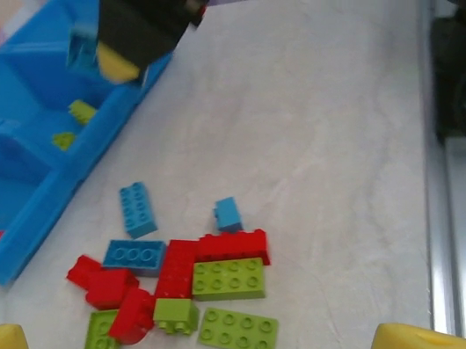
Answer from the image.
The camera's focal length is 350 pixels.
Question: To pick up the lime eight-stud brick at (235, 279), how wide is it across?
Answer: Around 3.4 cm.

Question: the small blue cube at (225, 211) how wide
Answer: Around 2.2 cm.

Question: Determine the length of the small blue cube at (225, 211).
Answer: Around 3.5 cm.

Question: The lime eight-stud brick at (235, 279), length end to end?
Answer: Around 6.2 cm.

